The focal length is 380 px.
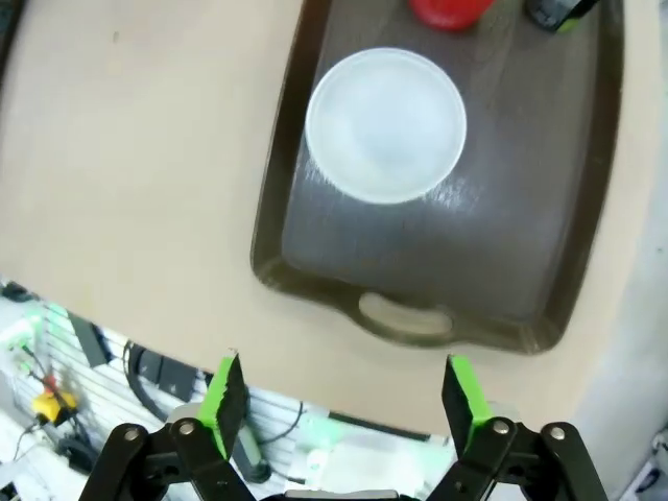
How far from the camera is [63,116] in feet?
1.184

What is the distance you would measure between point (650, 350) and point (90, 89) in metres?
1.681

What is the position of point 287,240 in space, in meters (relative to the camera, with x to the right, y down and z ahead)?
(-0.047, -0.016, 0.341)

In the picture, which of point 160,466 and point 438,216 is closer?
point 160,466

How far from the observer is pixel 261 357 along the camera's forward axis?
1.224 ft

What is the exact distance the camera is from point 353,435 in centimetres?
51.5

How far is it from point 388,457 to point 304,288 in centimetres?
33.0

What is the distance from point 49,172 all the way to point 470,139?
0.492 m

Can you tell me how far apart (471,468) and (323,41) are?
1.078ft

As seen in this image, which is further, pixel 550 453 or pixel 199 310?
pixel 199 310

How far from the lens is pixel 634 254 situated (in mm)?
287

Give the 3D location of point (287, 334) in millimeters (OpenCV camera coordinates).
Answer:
(-50, 74, 362)

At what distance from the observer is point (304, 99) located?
12.06 inches

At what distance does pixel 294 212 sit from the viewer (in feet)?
1.097

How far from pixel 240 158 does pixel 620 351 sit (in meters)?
1.373

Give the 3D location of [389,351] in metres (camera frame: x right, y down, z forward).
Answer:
(0.047, 0.087, 0.346)

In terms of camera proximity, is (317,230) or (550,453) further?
(317,230)

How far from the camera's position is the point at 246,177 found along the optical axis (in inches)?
13.26

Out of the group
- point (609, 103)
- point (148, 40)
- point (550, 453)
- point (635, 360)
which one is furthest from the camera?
point (635, 360)

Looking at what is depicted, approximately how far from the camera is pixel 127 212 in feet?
1.207

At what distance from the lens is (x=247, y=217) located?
1.130 feet

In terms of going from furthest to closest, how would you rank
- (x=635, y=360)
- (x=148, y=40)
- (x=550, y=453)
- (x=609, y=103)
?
1. (x=635, y=360)
2. (x=148, y=40)
3. (x=609, y=103)
4. (x=550, y=453)

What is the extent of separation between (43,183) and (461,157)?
0.501m
